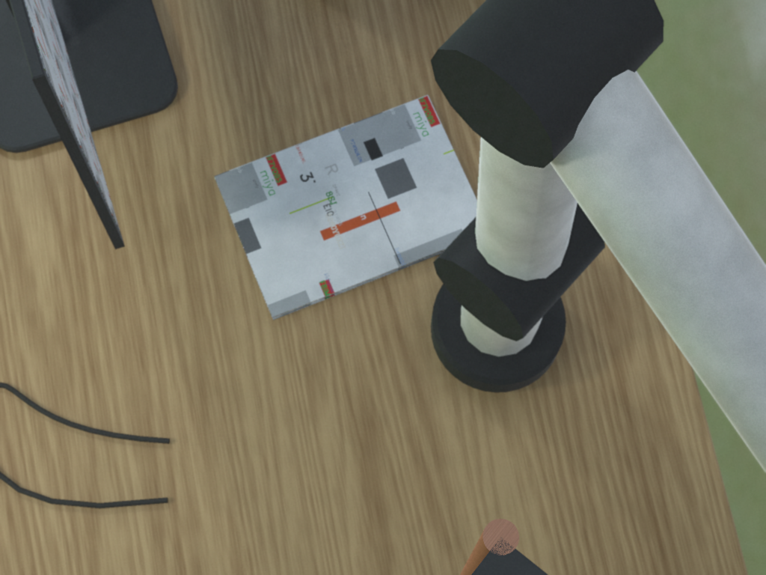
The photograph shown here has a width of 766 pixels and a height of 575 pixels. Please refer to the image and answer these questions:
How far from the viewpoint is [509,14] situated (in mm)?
759

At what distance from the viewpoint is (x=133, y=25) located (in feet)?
4.376

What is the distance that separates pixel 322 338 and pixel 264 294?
61 millimetres

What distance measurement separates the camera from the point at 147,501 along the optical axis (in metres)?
1.213

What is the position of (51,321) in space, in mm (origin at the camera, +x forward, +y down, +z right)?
(1262, 29, -280)

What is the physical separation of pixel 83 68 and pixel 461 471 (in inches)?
19.08

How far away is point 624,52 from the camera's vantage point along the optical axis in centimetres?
76.9

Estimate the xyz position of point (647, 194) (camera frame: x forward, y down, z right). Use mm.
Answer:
(783, -49, 138)

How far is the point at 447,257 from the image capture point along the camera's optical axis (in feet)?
3.432

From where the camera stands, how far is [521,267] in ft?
3.312

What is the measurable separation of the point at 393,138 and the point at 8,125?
33.6 centimetres

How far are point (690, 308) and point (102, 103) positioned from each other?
2.211ft

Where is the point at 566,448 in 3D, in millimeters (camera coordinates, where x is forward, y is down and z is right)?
(1235, 132, 151)

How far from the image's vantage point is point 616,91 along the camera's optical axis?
77.2 cm

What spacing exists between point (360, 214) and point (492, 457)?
236mm

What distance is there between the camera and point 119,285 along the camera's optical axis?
1272 mm

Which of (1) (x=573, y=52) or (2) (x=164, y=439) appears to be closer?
(1) (x=573, y=52)

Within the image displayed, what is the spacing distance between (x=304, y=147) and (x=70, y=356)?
0.878ft

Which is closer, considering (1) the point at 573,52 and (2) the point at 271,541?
(1) the point at 573,52

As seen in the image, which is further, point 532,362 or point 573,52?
point 532,362

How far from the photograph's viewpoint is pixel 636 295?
4.184 feet
